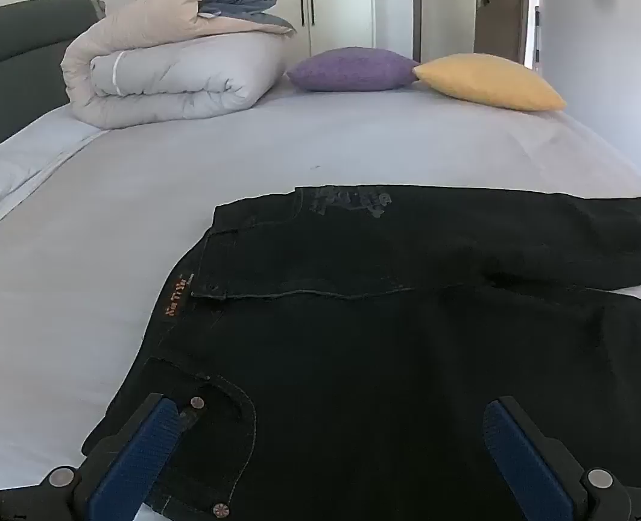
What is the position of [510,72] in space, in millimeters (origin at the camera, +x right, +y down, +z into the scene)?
(549, -573, 893)

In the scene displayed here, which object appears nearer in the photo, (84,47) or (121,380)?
(121,380)

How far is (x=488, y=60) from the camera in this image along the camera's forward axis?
0.91 m

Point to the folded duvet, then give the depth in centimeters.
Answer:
(173, 72), 89.7 centimeters

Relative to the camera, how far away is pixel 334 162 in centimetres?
65.9

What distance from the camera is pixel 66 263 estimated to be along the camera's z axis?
0.48 metres

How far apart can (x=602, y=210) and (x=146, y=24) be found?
1.19 m

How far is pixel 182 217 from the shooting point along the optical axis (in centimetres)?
54.3

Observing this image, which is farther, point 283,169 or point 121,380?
point 283,169

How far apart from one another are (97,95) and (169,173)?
2.083 feet

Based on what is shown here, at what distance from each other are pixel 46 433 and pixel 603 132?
2.39 metres

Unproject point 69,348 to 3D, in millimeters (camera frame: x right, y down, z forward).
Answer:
(-285, 91, 341)

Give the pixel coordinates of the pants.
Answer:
(372, 385)

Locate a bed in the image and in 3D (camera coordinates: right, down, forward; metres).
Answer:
(161, 216), at (-0.254, -0.074, 0.554)

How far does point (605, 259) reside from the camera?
0.38 metres

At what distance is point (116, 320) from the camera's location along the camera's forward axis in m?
0.37

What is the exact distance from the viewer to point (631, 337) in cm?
28.0

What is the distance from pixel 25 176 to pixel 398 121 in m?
1.12

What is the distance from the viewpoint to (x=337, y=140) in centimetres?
75.0

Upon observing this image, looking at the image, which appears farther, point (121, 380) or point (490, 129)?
point (490, 129)
